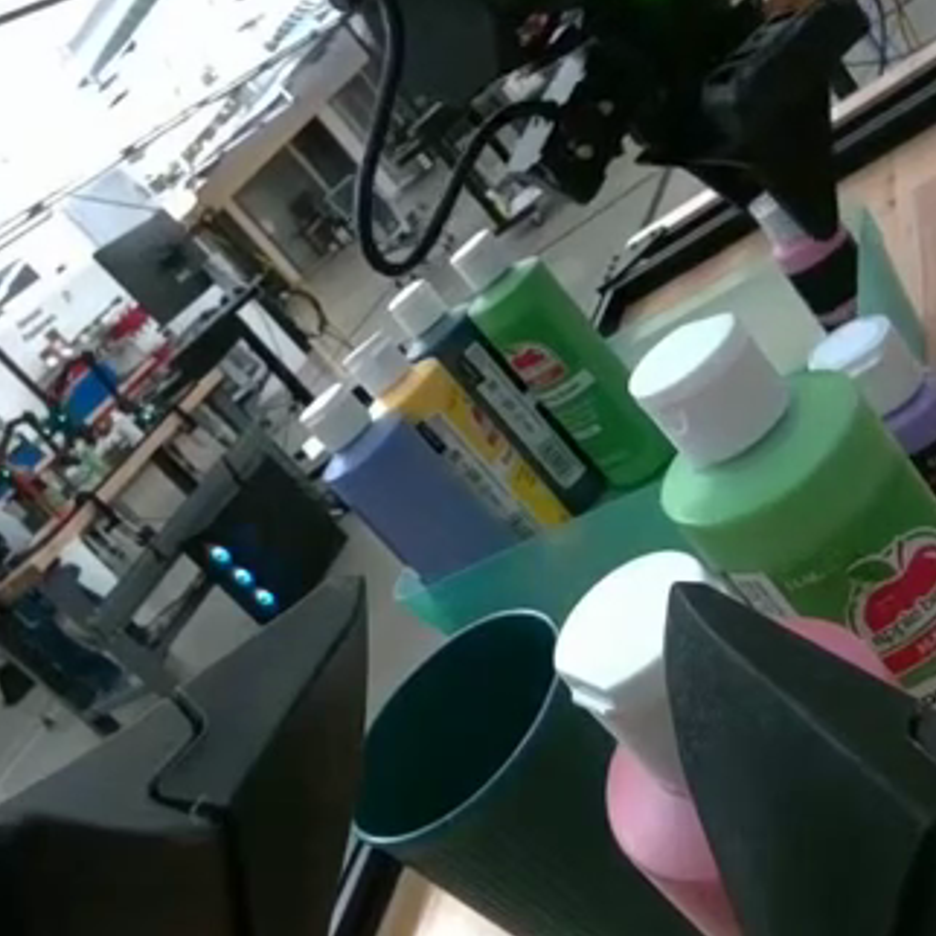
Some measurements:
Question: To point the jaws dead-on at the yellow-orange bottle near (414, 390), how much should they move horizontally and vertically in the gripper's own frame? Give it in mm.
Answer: left: 29 mm; down: 68 mm

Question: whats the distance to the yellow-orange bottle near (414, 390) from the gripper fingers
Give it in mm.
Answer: 375 mm

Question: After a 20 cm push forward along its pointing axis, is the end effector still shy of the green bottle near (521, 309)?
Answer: yep

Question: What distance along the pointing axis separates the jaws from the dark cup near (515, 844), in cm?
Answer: 9.4 cm

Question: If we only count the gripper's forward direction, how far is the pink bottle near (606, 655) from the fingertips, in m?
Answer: 0.018 m

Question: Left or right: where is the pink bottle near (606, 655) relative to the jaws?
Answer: right

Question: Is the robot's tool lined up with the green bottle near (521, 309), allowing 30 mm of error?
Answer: nope

